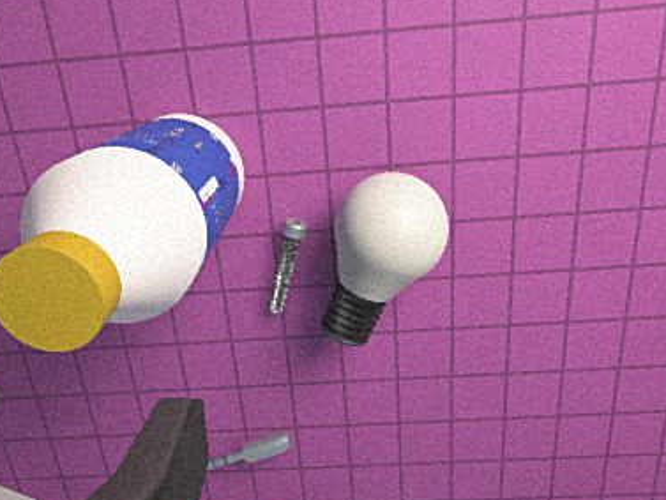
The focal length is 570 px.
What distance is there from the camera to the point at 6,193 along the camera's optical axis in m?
0.283

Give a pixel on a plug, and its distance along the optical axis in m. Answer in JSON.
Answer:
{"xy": [255, 449], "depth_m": 0.323}

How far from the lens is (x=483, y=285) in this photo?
298 mm

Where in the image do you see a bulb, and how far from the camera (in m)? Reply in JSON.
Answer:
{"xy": [382, 250], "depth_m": 0.238}

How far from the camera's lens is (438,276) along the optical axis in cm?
29.7

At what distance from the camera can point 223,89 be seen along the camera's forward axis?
0.265 metres

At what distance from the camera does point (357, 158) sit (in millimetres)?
276

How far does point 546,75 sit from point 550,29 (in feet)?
0.062

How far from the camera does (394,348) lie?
31.2 cm

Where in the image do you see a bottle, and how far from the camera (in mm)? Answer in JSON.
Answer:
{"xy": [117, 232], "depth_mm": 162}

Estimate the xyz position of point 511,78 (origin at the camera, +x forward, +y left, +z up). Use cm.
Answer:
(26.3, -8.0, 7.7)

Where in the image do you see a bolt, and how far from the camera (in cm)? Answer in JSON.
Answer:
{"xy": [287, 260], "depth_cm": 28.4}

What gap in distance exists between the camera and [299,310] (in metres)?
0.304

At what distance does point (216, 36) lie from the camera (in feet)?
0.845

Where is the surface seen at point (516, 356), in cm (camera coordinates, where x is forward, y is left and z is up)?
(31.2, -10.0, -5.8)
